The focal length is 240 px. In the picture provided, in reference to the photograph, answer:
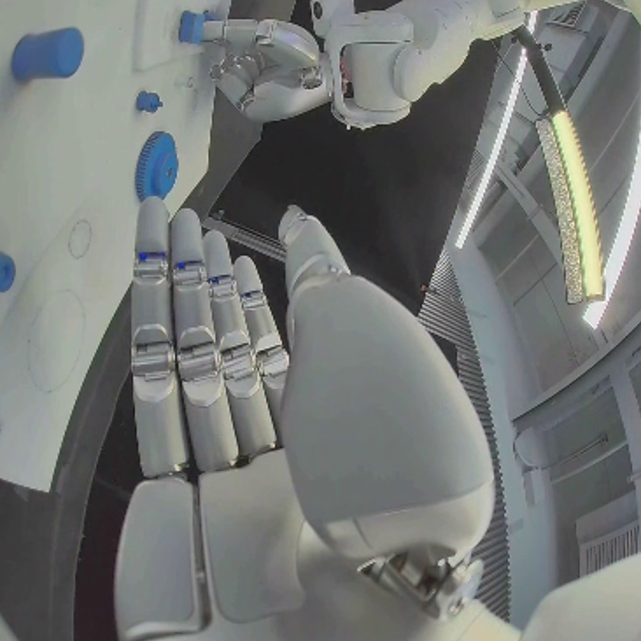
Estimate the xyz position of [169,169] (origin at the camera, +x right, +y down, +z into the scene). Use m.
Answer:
(-0.157, -0.123, 0.194)

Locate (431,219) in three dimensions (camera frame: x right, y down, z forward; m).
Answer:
(0.623, -0.446, 1.190)

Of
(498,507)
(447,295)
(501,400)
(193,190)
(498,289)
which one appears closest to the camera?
(193,190)

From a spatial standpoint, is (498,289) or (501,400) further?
(498,289)

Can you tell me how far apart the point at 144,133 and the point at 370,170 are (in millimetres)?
1094

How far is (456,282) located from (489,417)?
39.43 inches

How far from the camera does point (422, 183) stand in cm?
110.4

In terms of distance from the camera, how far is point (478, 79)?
0.88m

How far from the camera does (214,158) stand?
0.37m

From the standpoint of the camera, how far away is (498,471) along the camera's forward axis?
1081 mm

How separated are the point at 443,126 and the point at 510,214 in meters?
2.36

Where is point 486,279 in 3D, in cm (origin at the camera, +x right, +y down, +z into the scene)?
(183.4, -34.5, 223.3)

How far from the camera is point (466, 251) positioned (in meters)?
2.39

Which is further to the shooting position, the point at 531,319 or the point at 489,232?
the point at 489,232

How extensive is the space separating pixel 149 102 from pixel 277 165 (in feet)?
3.24

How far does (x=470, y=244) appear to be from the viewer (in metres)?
2.54

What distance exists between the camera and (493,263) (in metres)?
2.56

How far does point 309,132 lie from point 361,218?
1.414 feet

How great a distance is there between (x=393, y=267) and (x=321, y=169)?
582 mm

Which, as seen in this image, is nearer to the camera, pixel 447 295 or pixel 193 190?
pixel 193 190

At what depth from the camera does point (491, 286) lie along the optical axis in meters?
2.21

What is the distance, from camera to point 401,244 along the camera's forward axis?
1.23 metres

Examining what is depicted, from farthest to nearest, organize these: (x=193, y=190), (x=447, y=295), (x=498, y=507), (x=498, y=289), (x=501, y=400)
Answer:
(x=498, y=289) > (x=447, y=295) > (x=501, y=400) > (x=498, y=507) > (x=193, y=190)
